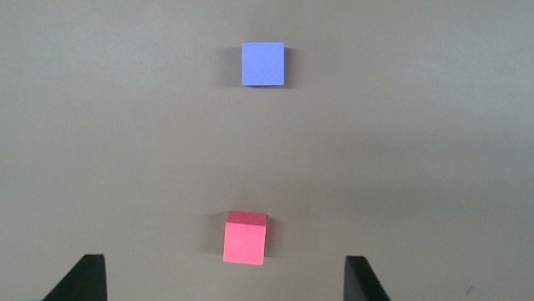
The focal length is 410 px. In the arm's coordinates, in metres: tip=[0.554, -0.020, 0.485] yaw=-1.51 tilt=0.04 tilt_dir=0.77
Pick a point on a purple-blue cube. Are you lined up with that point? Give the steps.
Purple-blue cube: at (262, 56)
Spot straight below the gripper: (253, 147)
Error right in the image: about 0.017 m
Error up in the image: about 0.138 m
Image right, in the arm's axes = (cos(yaw), sin(yaw)) = (cos(-1.51), sin(-1.51)) = (0.061, -0.998)
Image up, in the arm's axes = (-sin(yaw), cos(yaw)) = (0.998, 0.061)
Move = error right * image right + error up * image up = 0.017 * (0.061, -0.998) + 0.138 * (0.998, 0.061) = (0.139, -0.009) m
New position = tip + move = (0.554, -0.020) + (0.139, -0.009) = (0.693, -0.029) m
Length of the move = sqrt(0.139^2 + (-0.009)^2) = 0.139 m
Lined up (within 0.02 m)? 0.139 >= 0.02, so no
